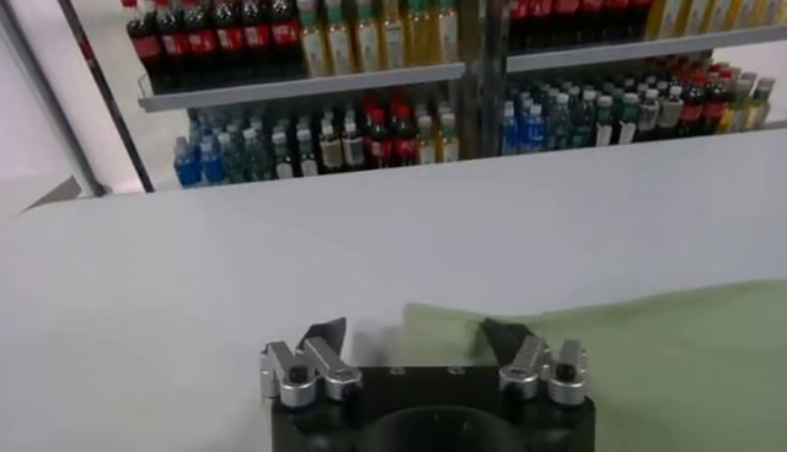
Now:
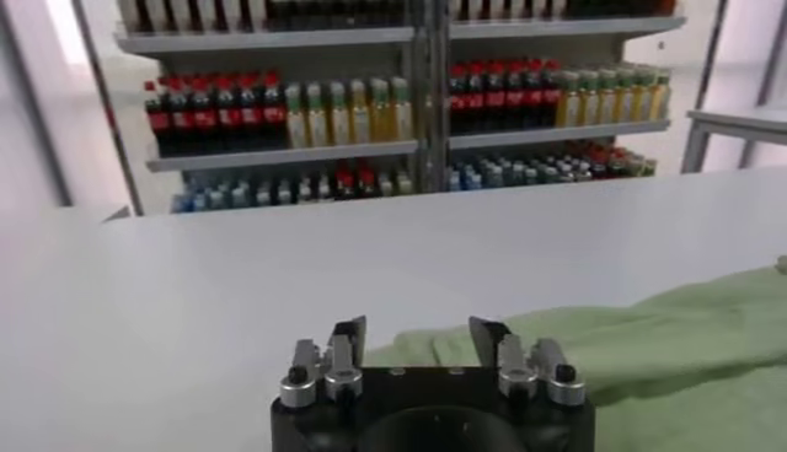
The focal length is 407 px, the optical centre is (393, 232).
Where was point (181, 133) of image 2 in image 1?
[174, 62]
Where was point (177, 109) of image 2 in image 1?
[166, 31]
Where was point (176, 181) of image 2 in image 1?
[182, 119]
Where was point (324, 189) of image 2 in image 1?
[350, 128]
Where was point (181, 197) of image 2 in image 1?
[186, 140]
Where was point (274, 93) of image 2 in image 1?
[283, 5]
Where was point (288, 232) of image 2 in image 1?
[288, 242]
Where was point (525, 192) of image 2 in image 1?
[670, 156]
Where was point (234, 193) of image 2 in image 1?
[245, 134]
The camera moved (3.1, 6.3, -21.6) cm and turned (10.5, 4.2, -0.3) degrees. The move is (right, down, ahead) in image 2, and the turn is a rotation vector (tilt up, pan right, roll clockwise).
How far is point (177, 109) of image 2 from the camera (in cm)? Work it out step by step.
In image 1: (166, 31)
Lens distortion: small
With the camera's turn undone = (166, 31) rotated by (-10.5, -4.2, 0.3) degrees = (144, 109)
Shift in x = 144 - 177 = -33 px
Pixels from centre = 144 - 393 = -249 px
Depth = (focal length * move right - pixels from centre * move ahead) / shift = (407 * 3.1 - (-249) * (-21.6)) / (-33) = (1261.7 - 5378.4) / (-33) = -4116.7 / (-33) = 124.7 cm
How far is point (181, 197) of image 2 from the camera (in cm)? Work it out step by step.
In image 1: (186, 140)
Lens distortion: small
With the camera's turn undone = (186, 140) rotated by (-10.5, -4.2, 0.3) degrees = (153, 213)
Shift in x = 153 - 181 = -28 px
Pixels from centre = 153 - 393 = -240 px
Depth = (focal length * move right - pixels from centre * move ahead) / shift = (407 * 3.1 - (-240) * (-21.6)) / (-28) = (1261.7 - 5184) / (-28) = -3922.3 / (-28) = 140.1 cm
